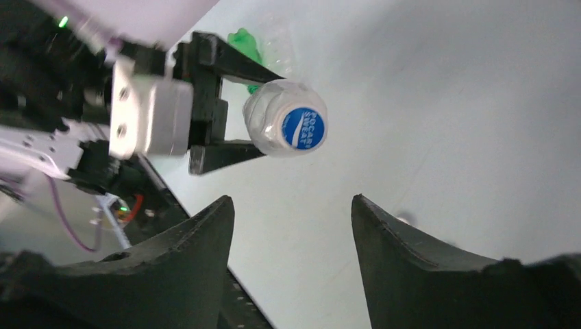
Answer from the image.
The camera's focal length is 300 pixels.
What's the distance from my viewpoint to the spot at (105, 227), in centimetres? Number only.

59.3

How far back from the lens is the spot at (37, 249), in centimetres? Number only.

63.2

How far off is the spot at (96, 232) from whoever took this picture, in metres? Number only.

0.596

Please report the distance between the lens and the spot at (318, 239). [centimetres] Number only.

45.6

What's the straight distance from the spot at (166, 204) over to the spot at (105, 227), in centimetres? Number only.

15.0

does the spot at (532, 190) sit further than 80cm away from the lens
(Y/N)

N

